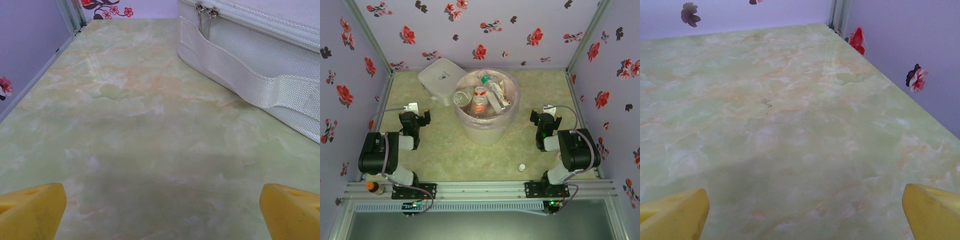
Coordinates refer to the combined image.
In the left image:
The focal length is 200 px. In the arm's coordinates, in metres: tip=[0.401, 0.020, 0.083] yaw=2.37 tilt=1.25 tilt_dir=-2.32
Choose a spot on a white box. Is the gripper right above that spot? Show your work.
White box: pixel (250, 65)
Going straight down, the gripper lands at: (168, 221)
Error right in the image ~ 0.079 m
Error up in the image ~ 0.118 m
Image right, in the arm's axes = (cos(yaw), sin(yaw)) = (cos(2.37), sin(2.37)) = (-0.717, 0.697)
Image up, in the arm's axes = (-sin(yaw), cos(yaw)) = (-0.697, -0.717)
Move = error right * image right + error up * image up = 0.079 * (-0.717, 0.697) + 0.118 * (-0.697, -0.717) = (-0.139, -0.030) m
Goal = tip + move = (0.401, 0.020) + (-0.139, -0.030) = (0.262, -0.010) m
Length of the move = sqrt((-0.139)**2 + (-0.030)**2) = 0.142 m
Lined up (within 0.02 m)? 0.142 >= 0.02, so no
